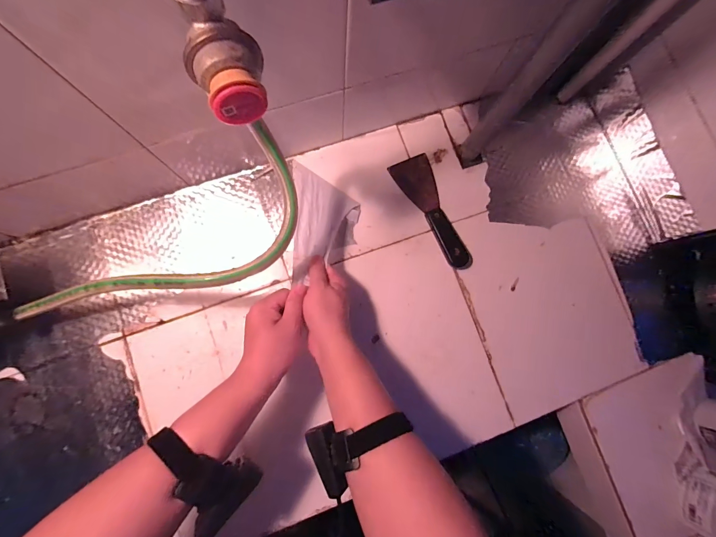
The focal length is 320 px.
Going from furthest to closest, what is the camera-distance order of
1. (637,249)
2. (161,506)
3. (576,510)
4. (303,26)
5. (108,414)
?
(576,510)
(637,249)
(108,414)
(303,26)
(161,506)

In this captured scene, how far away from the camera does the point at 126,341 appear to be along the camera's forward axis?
0.461 m

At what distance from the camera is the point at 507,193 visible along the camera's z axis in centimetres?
53.0

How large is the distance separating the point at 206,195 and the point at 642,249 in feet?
2.396

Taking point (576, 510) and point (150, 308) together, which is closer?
point (150, 308)

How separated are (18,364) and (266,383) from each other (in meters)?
0.390

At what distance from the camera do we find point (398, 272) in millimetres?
500

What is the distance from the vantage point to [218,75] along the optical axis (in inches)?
7.61

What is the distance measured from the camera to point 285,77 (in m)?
0.391

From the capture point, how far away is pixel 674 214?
0.497 meters

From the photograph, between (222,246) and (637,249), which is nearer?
(222,246)

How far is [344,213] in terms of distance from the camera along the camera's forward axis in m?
0.492

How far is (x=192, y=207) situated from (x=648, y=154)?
725mm

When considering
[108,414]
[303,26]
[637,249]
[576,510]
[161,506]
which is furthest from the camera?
[576,510]

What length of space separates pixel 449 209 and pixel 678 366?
0.438 m

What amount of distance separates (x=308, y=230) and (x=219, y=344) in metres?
0.215

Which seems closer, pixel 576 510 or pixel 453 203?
pixel 453 203

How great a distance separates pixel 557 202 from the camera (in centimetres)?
52.9

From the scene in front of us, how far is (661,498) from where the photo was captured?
0.495 meters

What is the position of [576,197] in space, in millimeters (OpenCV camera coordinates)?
(370, -120, 536)

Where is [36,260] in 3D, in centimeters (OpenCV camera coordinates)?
(-47.6, -1.2, 47.0)

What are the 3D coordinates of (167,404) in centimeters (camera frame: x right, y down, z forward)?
(-26.9, 19.2, 44.7)

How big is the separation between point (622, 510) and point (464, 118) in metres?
0.674
